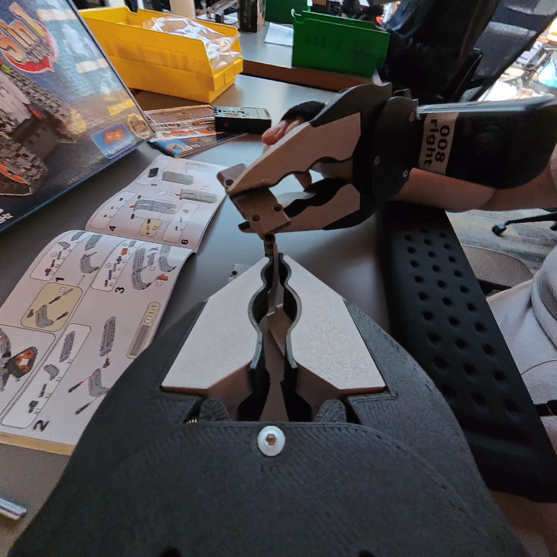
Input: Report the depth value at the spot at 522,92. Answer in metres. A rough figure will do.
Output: I'd say 3.27 m.
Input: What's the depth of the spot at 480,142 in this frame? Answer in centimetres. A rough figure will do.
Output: It's 14 cm away.
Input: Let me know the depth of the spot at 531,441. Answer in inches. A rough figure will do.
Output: 6 in.
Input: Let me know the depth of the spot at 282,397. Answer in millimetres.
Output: It's roughly 178 mm from the lens.
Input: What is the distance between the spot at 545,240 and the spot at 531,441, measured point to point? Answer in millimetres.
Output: I'd say 2195 mm.
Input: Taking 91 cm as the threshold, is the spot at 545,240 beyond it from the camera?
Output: Yes.
